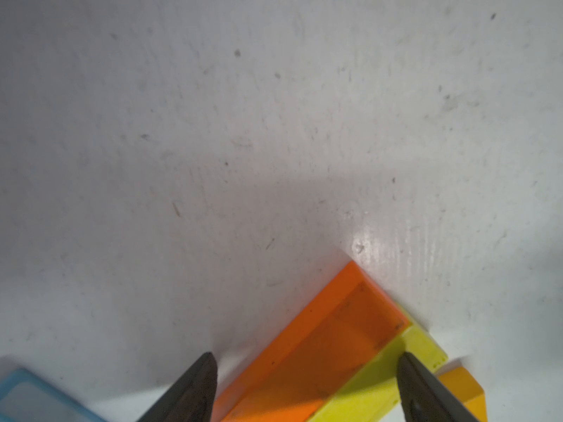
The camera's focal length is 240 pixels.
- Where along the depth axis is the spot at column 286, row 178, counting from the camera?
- 8.0 centimeters
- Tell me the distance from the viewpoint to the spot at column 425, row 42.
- 7.2 centimeters
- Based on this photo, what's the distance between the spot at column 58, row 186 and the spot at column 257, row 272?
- 6.6 centimeters
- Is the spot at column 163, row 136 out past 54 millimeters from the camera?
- Yes
